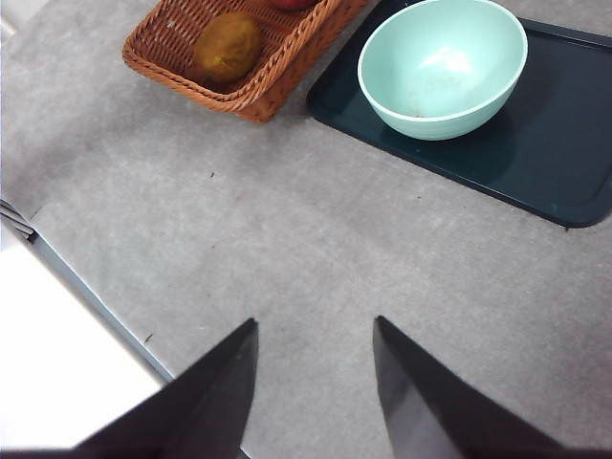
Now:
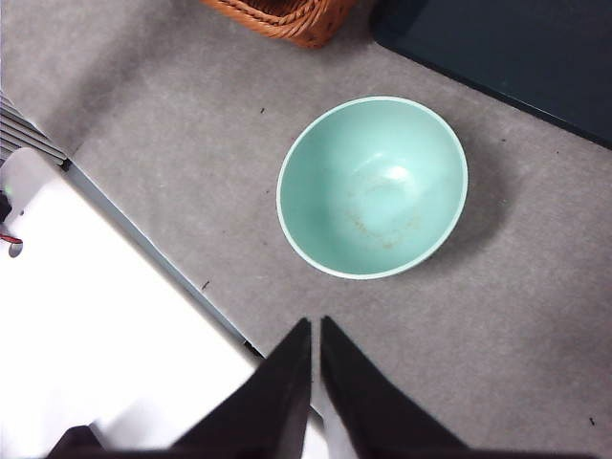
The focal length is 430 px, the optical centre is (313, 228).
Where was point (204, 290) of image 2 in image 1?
[146, 343]
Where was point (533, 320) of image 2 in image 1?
[450, 356]
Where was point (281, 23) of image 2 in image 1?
[226, 99]
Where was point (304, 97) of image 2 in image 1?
[250, 163]
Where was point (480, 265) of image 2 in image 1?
[402, 307]
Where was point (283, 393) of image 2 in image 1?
on the gripper
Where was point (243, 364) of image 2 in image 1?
hidden
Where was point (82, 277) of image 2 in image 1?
[27, 335]
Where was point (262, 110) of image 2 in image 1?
[212, 174]
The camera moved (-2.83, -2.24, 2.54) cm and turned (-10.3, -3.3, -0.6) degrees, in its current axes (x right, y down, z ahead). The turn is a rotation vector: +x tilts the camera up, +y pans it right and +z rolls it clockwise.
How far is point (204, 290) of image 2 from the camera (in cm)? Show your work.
Match in image 1: (146, 343)
Lens distortion: small
Without the rotation = (146, 343) rotated by (10.3, 3.3, 0.6) degrees = (178, 260)
Shift in y = 260 - 290 = -30 px
Pixels from centre = 260 - 228 = 32 px
Depth = (focal length * move down - pixels from centre * move ahead) / shift = (430 * (-2.24) - 32 * 2.54) / (-30) = (-963.2 - 81.28) / (-30) = -1044.48 / (-30) = 34.8 cm
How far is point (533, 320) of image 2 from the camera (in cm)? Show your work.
Match in image 1: (450, 356)
Lens distortion: small
Without the rotation = (450, 356) rotated by (10.3, 3.3, 0.6) degrees = (471, 278)
Shift in x = 471 - 533 = -62 px
Pixels from centre = 471 - 313 = 158 px
Depth = (focal length * move right - pixels from centre * move ahead) / shift = (430 * (-2.83) - 158 * 2.54) / (-62) = (-1216.9 - 401.32) / (-62) = -1618.22 / (-62) = 26.1 cm
